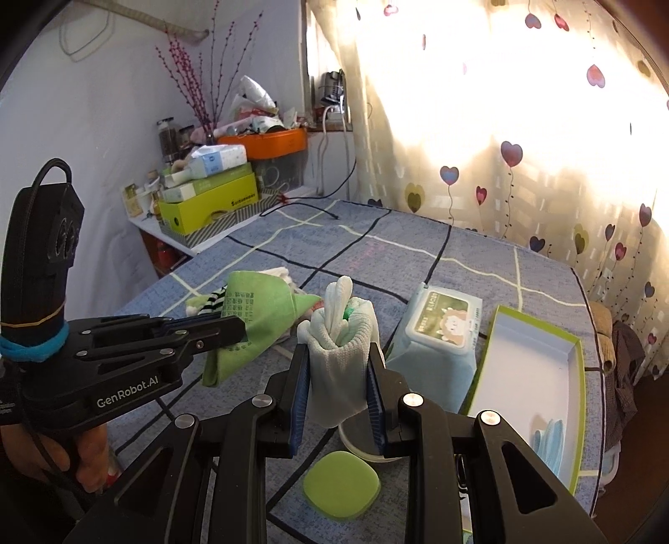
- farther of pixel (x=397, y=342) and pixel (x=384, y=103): pixel (x=384, y=103)
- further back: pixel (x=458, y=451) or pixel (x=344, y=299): pixel (x=344, y=299)
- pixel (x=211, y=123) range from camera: 77.9 cm
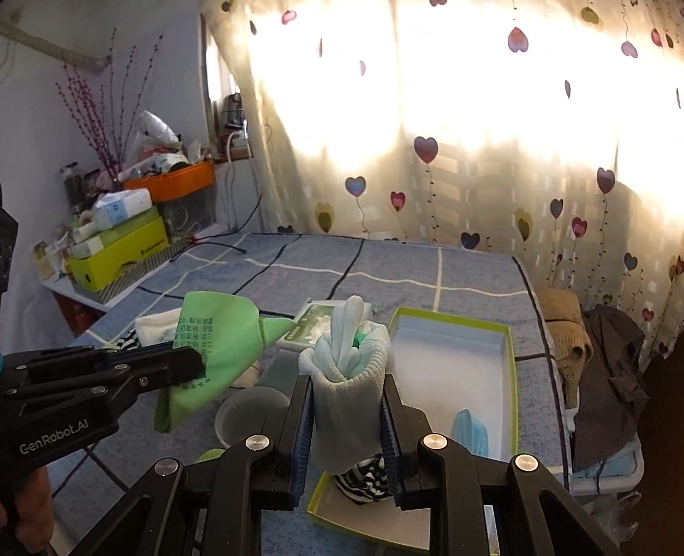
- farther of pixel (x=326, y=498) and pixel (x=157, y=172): pixel (x=157, y=172)
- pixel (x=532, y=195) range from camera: 55.6 cm
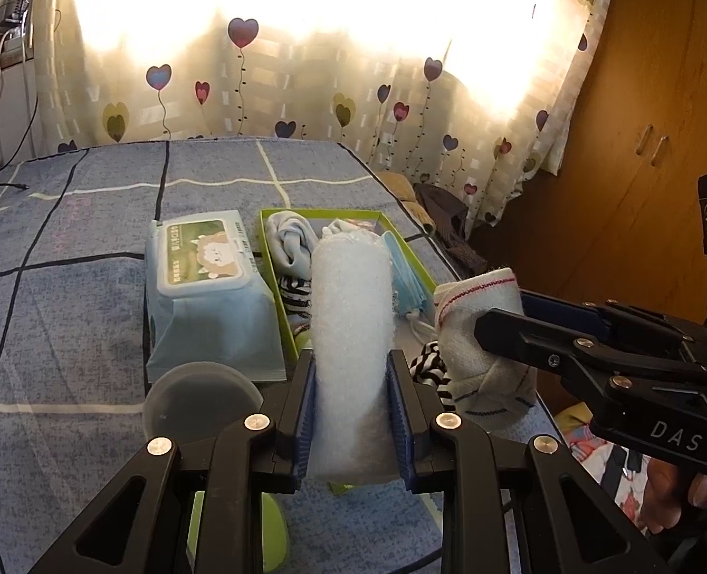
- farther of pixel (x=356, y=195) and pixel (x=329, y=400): pixel (x=356, y=195)
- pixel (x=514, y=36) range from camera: 57.3 cm
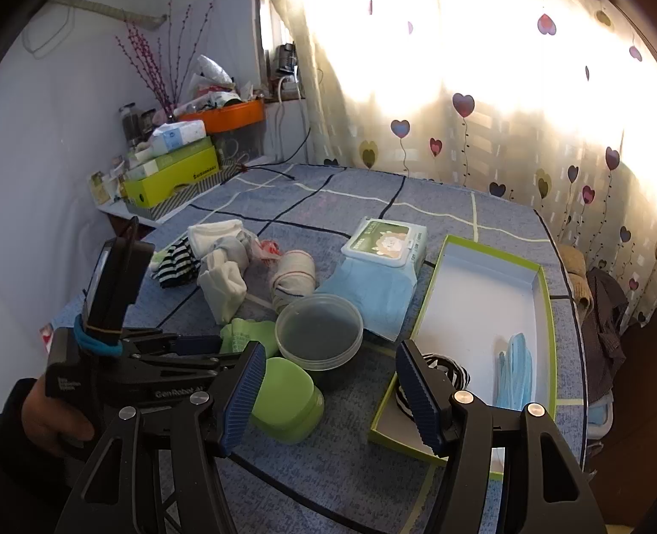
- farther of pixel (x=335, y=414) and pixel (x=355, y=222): pixel (x=355, y=222)
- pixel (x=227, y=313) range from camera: 26.6 cm
